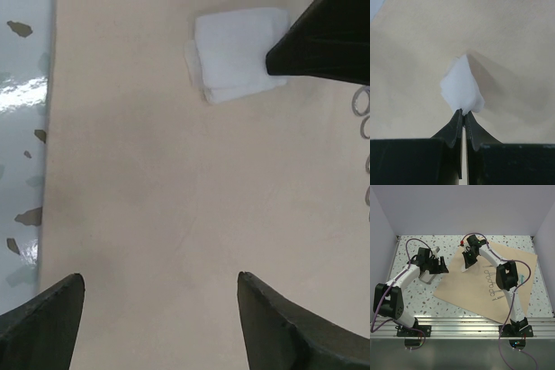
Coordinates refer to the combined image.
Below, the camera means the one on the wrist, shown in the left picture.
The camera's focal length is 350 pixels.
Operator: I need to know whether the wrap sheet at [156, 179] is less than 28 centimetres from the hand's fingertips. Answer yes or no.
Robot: Yes.
